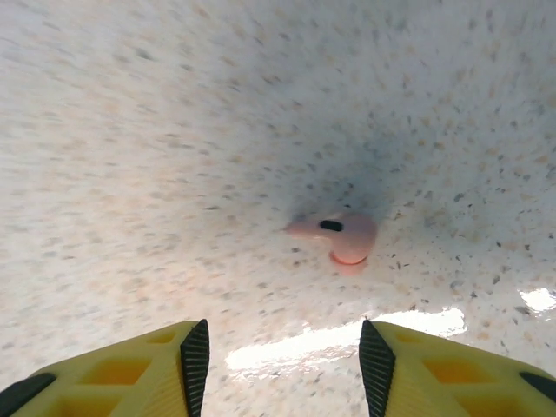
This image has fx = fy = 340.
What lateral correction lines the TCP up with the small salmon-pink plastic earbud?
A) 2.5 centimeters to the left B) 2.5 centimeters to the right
B
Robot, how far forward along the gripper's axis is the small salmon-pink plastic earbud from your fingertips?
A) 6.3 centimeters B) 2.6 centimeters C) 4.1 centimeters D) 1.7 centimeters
C
